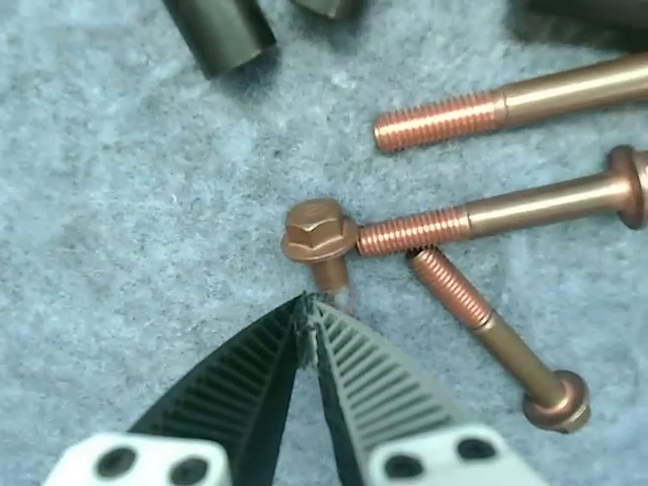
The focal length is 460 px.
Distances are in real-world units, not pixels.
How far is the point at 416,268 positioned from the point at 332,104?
49mm

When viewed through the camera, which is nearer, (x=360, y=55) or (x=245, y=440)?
(x=245, y=440)

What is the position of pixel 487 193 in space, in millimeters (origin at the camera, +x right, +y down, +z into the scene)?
(43, -13, 121)

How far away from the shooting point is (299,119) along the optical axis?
0.115 meters

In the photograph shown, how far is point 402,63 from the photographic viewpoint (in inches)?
4.25

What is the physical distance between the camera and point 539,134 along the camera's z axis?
0.113 meters

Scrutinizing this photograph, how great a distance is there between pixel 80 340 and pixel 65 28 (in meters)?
0.095

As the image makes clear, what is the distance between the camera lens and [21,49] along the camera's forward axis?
11.1cm

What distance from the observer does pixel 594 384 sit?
146 millimetres

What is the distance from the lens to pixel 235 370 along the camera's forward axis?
10.2cm

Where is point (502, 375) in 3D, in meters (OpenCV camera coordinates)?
(0.057, 0.043, 0.147)

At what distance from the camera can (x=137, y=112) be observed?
0.383 feet

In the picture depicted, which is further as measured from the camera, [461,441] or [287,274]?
[287,274]

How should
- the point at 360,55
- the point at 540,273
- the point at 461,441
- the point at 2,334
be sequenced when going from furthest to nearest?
the point at 2,334 > the point at 540,273 > the point at 360,55 > the point at 461,441

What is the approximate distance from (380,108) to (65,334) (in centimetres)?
12.3

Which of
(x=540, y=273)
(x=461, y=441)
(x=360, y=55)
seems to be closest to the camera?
(x=461, y=441)

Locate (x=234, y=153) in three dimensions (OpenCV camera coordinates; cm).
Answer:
(-2.4, -2.3, 12.0)

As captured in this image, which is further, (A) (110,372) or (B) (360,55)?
(A) (110,372)

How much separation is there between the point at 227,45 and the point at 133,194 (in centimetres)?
5.4

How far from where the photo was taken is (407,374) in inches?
3.81

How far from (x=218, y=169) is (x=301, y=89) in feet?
0.101

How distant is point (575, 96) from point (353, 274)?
7.1cm

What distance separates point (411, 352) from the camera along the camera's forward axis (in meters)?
0.145
